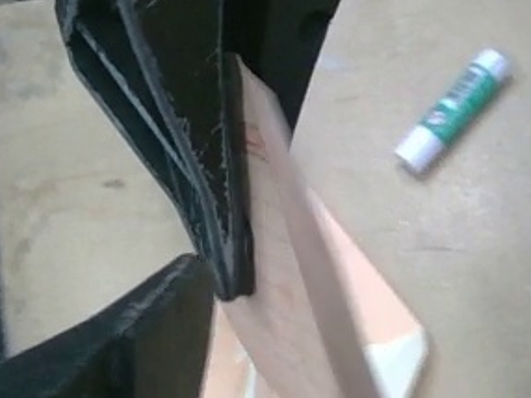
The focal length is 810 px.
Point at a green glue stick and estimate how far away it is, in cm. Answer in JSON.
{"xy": [470, 93], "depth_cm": 45.5}
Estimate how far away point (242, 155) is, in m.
0.186
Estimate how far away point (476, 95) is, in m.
0.456
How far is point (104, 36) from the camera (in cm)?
18.9
